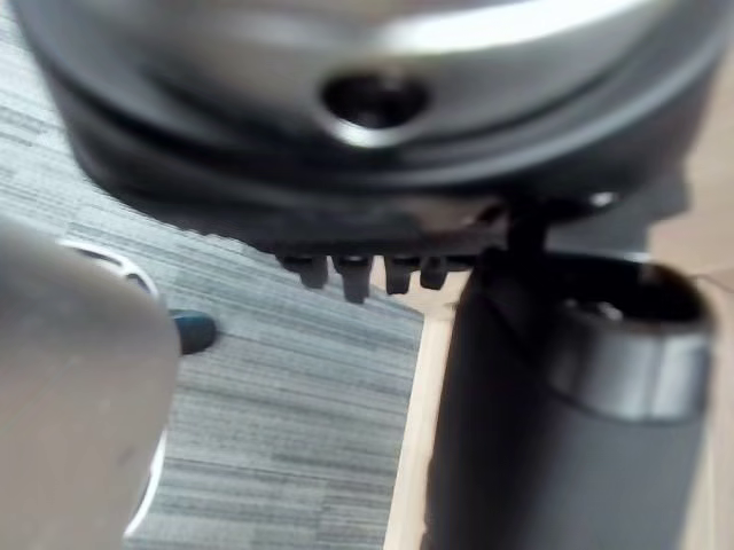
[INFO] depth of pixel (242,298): 556 mm.
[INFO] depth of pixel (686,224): 227 mm.
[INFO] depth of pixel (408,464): 593 mm.
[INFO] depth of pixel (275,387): 555 mm.
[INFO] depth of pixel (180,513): 482 mm.
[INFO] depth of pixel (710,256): 244 mm.
